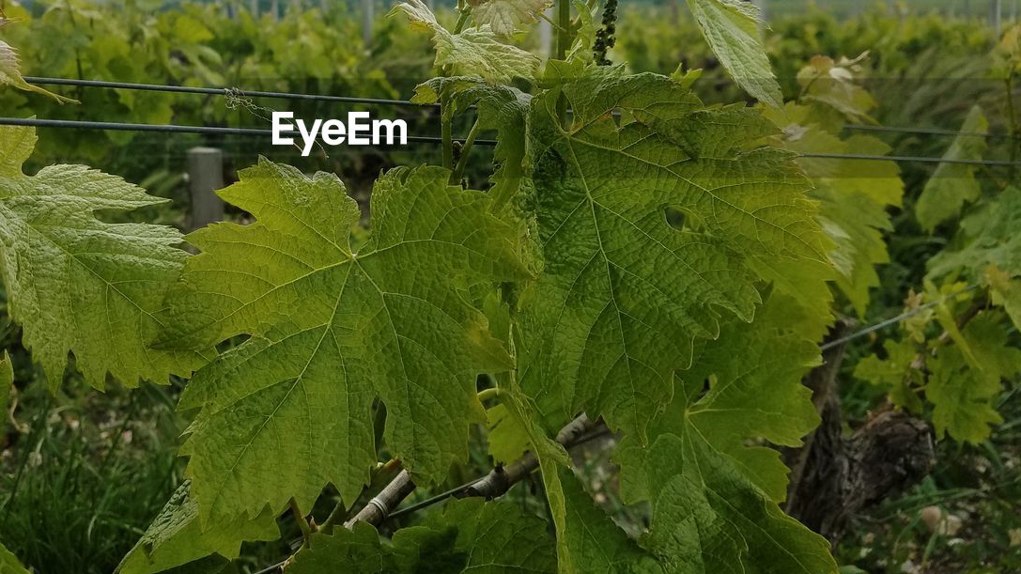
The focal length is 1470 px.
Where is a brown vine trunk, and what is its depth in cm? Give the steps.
Pixel: (853, 457)
Opposite edges: (831, 540), (848, 326)
Apparent span = √((848 − 831)² + (540 − 326)²) = 215 px
True span ≈ 16.4 cm
Distance = focal length × true span / apparent span = 1470 × 16.4 / 215 = 112.1 cm
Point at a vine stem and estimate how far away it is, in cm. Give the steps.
Pixel: (478, 485)
Opposite edges: (346, 523), (598, 423)
Apparent span = √((598 − 346)² + (523 − 423)²) = 271 px
True span ≈ 12.3 cm
Distance = focal length × true span / apparent span = 1470 × 12.3 / 271 = 66.7 cm
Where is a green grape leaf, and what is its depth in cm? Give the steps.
Pixel: (645, 238)
Opposite edges: (558, 425), (695, 97)
Apparent span = √((695 − 558)² + (425 − 97)²) = 355 px
True span ≈ 13.5 cm
Distance = focal length × true span / apparent span = 1470 × 13.5 / 355 = 55.9 cm
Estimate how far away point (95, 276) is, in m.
0.55
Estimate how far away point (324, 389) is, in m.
0.53
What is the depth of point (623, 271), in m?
0.55
